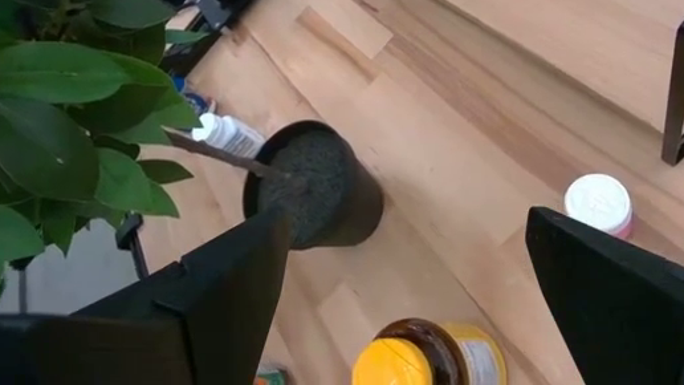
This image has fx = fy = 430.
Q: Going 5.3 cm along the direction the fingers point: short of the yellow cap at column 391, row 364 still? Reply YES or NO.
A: YES
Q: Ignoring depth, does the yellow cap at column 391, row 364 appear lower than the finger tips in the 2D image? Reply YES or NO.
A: YES
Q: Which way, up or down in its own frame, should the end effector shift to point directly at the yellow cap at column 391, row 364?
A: down
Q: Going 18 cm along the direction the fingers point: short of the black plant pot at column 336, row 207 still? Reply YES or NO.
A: YES
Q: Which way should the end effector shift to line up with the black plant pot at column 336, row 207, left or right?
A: left
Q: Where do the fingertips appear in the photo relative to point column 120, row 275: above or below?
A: above
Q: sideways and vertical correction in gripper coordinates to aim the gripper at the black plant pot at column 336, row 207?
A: left 4.2 cm / down 11.8 cm
